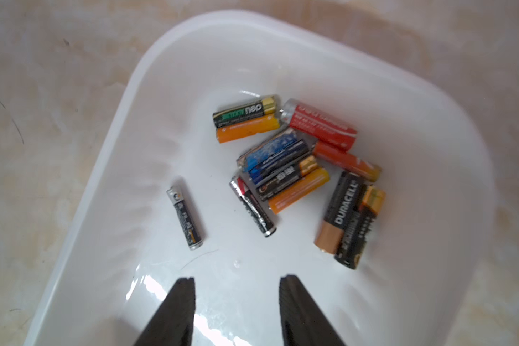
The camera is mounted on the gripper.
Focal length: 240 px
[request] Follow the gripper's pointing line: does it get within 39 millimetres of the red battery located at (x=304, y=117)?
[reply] no
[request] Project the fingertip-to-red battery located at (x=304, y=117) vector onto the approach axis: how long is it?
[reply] approx. 90 millimetres
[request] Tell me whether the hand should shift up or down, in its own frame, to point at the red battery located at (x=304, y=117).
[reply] up
